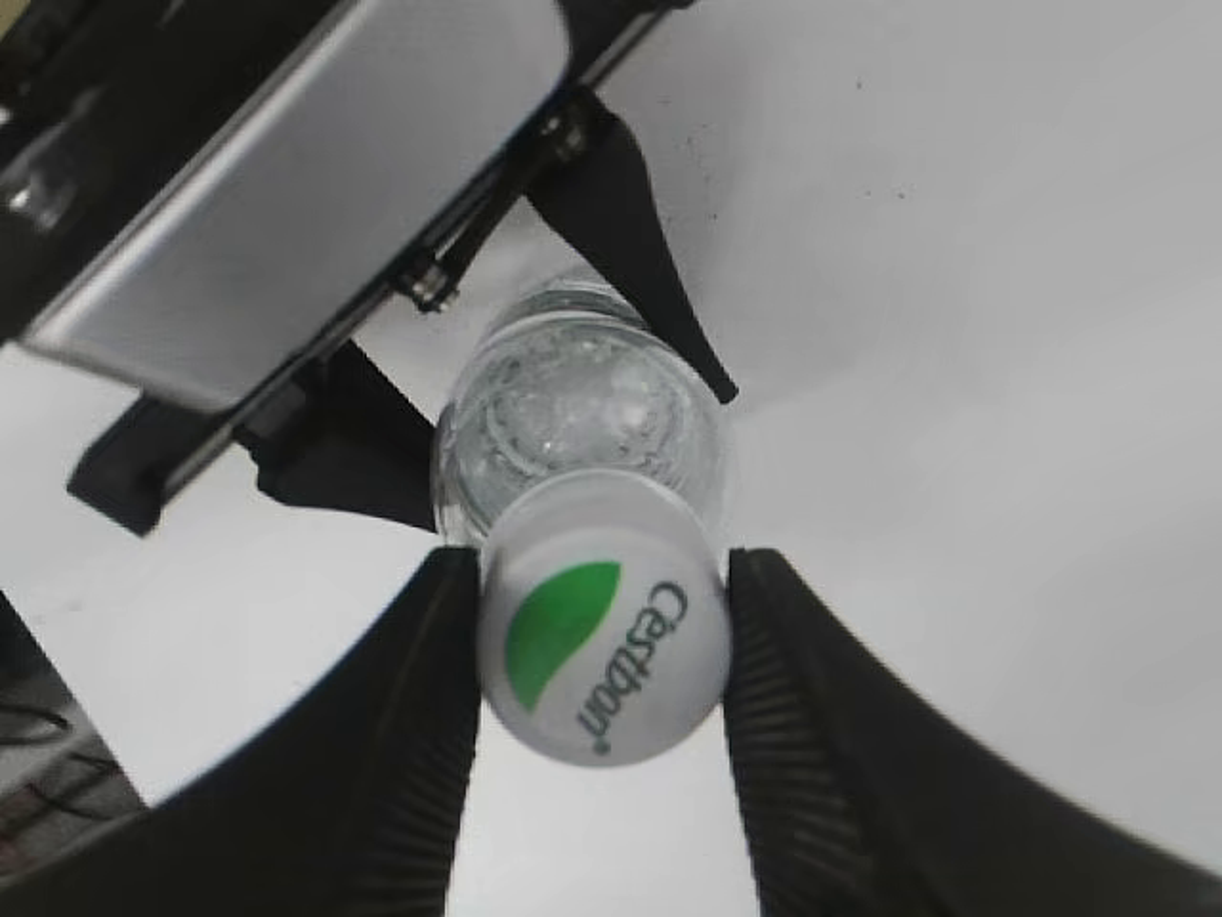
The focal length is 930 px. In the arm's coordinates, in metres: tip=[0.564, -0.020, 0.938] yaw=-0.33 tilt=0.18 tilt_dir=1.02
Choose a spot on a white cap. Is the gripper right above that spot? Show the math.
White cap: at (602, 646)
Where the gripper would land: (606, 620)
Offset right in the picture ≈ -0.002 m
Offset up in the picture ≈ 0.003 m
Picture right, in the arm's axes = (cos(yaw), sin(yaw)) = (cos(-0.33), sin(-0.33)) = (0.946, -0.324)
Picture up, in the arm's axes = (-sin(yaw), cos(yaw)) = (0.324, 0.946)
Move = offset right × picture right + offset up × picture up = -0.002 × (0.946, -0.324) + 0.003 × (0.324, 0.946) = (-0.001, 0.003) m
New position = tip + move = (0.564, -0.020) + (-0.001, 0.003) = (0.563, -0.017) m
Distance to move = √((-0.001)² + 0.003²) = 0.003 m
Lined up (within 0.02 m)? 0.003 < 0.02, so yes
